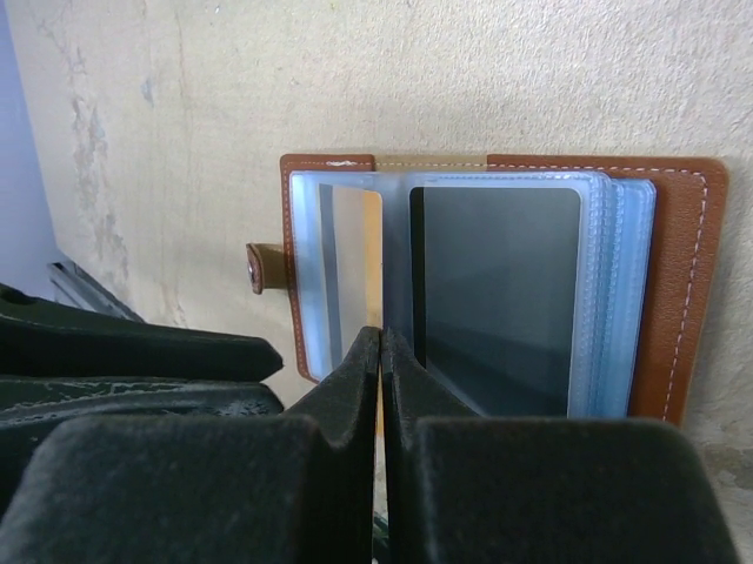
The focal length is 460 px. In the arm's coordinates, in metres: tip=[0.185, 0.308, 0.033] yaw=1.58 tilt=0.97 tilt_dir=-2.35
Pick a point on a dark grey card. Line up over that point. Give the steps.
Dark grey card: pixel (500, 294)
Spot straight below the gripper: (425, 321)
Offset right in the picture ≈ 0.036 m
Offset up in the picture ≈ 0.020 m
Picture right, in the arm's axes = (cos(yaw), sin(yaw)) = (cos(1.58), sin(1.58)) = (-0.009, 1.000)
Picture up, in the arm's axes = (-sin(yaw), cos(yaw)) = (-1.000, -0.009)
Move = offset right × picture right + offset up × picture up = 0.036 × (-0.009, 1.000) + 0.020 × (-1.000, -0.009) = (-0.020, 0.036) m
Target = tip + move = (0.185, 0.308) + (-0.020, 0.036) = (0.165, 0.344) m
Length of the move = √((-0.020)² + 0.036²) = 0.041 m
Lined up to begin with (within 0.02 m)? 0.041 ≥ 0.02, so no
